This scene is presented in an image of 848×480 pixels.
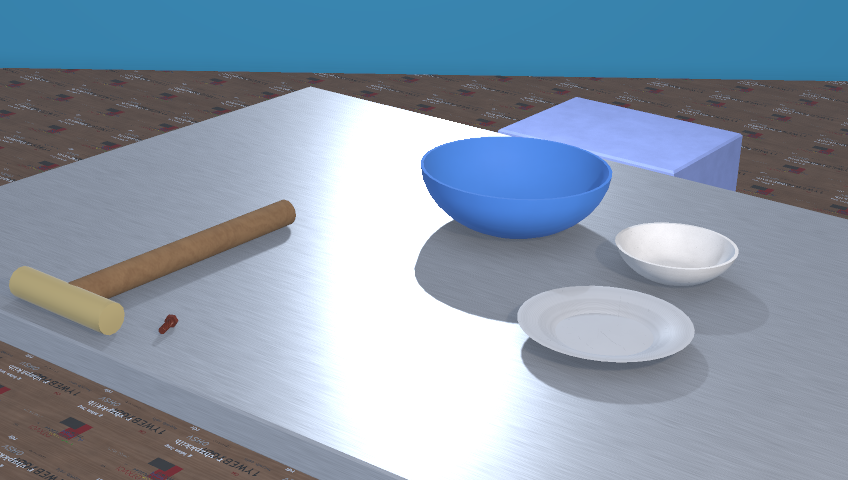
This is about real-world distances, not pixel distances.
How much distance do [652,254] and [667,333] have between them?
0.567 ft

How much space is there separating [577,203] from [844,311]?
252 millimetres

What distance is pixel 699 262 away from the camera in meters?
1.292

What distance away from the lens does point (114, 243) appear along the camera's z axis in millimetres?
1299

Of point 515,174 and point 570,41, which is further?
point 570,41

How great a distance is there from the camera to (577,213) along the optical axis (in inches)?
51.37

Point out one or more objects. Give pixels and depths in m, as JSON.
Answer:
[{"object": "plate", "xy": [605, 324], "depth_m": 1.167}, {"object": "bowl", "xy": [515, 179], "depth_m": 1.437}]

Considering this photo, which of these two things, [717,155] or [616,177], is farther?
[717,155]

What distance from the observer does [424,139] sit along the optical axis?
1.612 meters

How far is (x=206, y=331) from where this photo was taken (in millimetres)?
1138

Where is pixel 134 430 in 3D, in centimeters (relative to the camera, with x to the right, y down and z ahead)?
(-51.2, 33.7, 251.2)

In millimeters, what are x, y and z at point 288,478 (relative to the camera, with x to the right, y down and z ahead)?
(-227, 400, 2384)

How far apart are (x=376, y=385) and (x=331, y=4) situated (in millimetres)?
3669

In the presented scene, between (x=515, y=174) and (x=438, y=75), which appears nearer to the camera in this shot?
(x=515, y=174)

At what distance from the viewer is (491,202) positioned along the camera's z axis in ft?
4.199

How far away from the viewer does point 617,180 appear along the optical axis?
150.7 cm

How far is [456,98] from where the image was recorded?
4.483 metres

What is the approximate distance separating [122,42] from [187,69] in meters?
0.225
